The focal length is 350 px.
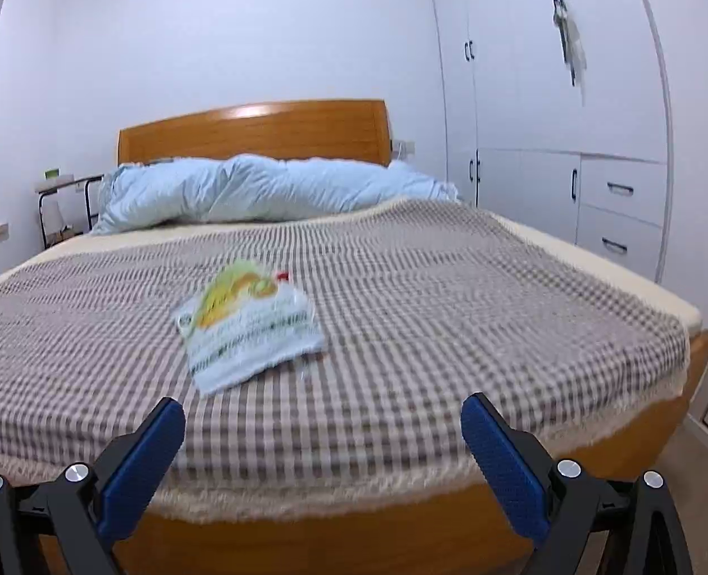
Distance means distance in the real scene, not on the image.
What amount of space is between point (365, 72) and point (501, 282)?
2.077m

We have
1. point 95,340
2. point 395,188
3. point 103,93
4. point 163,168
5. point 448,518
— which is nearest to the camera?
point 448,518

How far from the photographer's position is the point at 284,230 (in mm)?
912

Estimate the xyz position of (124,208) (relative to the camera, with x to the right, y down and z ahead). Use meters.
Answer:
(-0.954, -0.346, 1.194)

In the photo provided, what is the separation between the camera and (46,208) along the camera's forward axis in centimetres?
144.9

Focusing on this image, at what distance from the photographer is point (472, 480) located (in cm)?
23.0

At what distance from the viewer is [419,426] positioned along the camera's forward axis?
0.236m

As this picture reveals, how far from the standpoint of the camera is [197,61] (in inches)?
69.49

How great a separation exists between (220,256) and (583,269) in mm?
719

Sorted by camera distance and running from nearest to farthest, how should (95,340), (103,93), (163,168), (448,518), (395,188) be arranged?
(448,518) < (95,340) < (395,188) < (163,168) < (103,93)

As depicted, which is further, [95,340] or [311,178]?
[311,178]

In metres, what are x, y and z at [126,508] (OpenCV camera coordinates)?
(-0.053, 0.052, 0.056)

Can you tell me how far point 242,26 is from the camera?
68.70 inches

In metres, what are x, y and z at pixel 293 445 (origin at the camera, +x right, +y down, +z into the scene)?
(-0.040, 0.108, 0.218)

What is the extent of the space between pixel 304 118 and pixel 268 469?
7.016ft

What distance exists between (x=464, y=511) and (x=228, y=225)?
3.511 feet

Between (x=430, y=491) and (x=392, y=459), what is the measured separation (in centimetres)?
4.5

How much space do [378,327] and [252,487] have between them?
0.710 feet

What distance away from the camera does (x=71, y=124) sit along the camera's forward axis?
1647mm

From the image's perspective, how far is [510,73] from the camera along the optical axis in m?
1.359

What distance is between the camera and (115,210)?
1213 mm

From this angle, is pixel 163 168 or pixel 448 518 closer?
pixel 448 518
